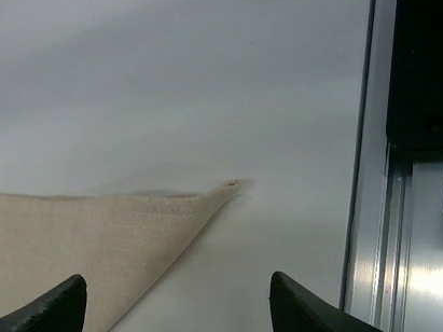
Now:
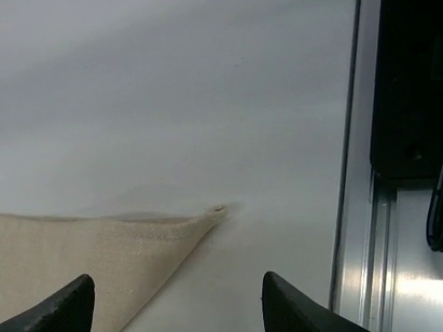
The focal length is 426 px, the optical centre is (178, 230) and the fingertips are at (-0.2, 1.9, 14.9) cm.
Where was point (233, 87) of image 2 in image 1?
[247, 65]
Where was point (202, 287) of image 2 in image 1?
[215, 260]
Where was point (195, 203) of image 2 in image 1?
[209, 177]
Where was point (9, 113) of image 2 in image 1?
[18, 95]
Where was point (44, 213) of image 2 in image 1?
[56, 193]
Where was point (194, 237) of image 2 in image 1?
[208, 211]
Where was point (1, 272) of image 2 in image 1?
[12, 251]
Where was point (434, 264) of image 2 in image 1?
out of view
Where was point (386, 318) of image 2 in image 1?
[399, 292]
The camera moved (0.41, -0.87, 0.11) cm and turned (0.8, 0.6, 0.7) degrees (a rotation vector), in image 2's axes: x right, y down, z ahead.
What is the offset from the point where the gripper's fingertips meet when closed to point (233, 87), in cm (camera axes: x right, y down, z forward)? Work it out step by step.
In image 1: (247, 65)
Lens distortion: small
With the camera's turn undone = (247, 65) rotated by (-0.8, -0.6, -0.7) degrees = (240, 71)
Shift in y = 71 − 87 = -16 px
Pixels from centre = 71 − 230 = -159 px
Depth = (focal length × move down − pixels from centre × move ahead) / shift = (426 × (-0.87) − (-159) × 0.11) / (-16) = (-370.62 − (-17.49)) / (-16) = -353.13 / (-16) = 22.1 cm
Right of the camera = (x − centre x) × depth / focal length = (233 − 178) × 22.1 / 426 = 2.9 cm
Down from the camera = (y − centre y) × depth / focal length = (87 − 230) × 22.1 / 426 = -7.4 cm
From the fingertips = (right, down, depth) − fingertips = (2.9, -7.4, 22.1) − (-0.2, 1.9, 14.9) = (3.1, -9.3, 7.2) cm
Would closing now pinch that exact spot? no
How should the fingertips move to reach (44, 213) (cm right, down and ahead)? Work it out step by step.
In image 1: (56, 193)
Lens distortion: small
With the camera's turn undone = (56, 193) rotated by (-0.8, -0.6, -0.7) degrees = (51, 200)
Shift in y = 200 − 213 = -13 px
Pixels from centre = 200 − 230 = -30 px
Depth = (focal length × move down − pixels from centre × move ahead) / shift = (426 × (-0.87) − (-30) × 0.11) / (-13) = (-370.62 − (-3.3)) / (-13) = -367.32 / (-13) = 28.3 cm
Right of the camera = (x − centre x) × depth / focal length = (44 − 178) × 28.3 / 426 = -8.9 cm
Down from the camera = (y − centre y) × depth / focal length = (213 − 230) × 28.3 / 426 = -1.1 cm
From the fingertips = (right, down, depth) − fingertips = (-8.9, -1.1, 28.3) − (-0.2, 1.9, 14.9) = (-8.7, -3.0, 13.4) cm
Would closing now pinch that exact spot? no
